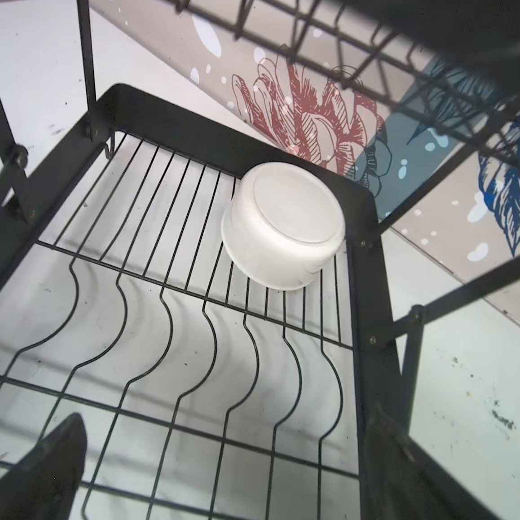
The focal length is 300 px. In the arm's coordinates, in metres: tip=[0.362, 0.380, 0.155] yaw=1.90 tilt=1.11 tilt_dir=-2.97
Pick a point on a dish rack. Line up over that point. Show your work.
Dish rack: at (183, 336)
Spot straight below the gripper: (164, 457)
Error right in the image ≈ 0.007 m
Error up in the image ≈ 0.079 m
Image right, in the arm's axes = (cos(yaw), sin(yaw)) = (cos(1.90), sin(1.90)) = (-0.323, 0.946)
Image up, in the arm's axes = (-sin(yaw), cos(yaw)) = (-0.946, -0.323)
Move = error right × image right + error up × image up = 0.007 × (-0.323, 0.946) + 0.079 × (-0.946, -0.323) = (-0.077, -0.019) m
Target = tip + move = (0.362, 0.380) + (-0.077, -0.019) = (0.285, 0.361) m
Distance to move = √((-0.077)² + (-0.019)²) = 0.079 m
Lined up already (within 0.02 m)? 0.079 ≥ 0.02, so no
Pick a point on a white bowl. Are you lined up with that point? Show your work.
White bowl: at (282, 223)
Spot straight below the gripper: (164, 457)
Error right in the image ≈ 0.068 m
Error up in the image ≈ 0.146 m
Image right, in the arm's axes = (cos(yaw), sin(yaw)) = (cos(1.90), sin(1.90)) = (-0.323, 0.946)
Image up, in the arm's axes = (-sin(yaw), cos(yaw)) = (-0.946, -0.323)
Move = error right × image right + error up × image up = 0.068 × (-0.323, 0.946) + 0.146 × (-0.946, -0.323) = (-0.160, 0.017) m
Target = tip + move = (0.362, 0.380) + (-0.160, 0.017) = (0.202, 0.397) m
Distance to move = √((-0.160)² + 0.017²) = 0.161 m
Lined up (within 0.02 m)? 0.161 ≥ 0.02, so no
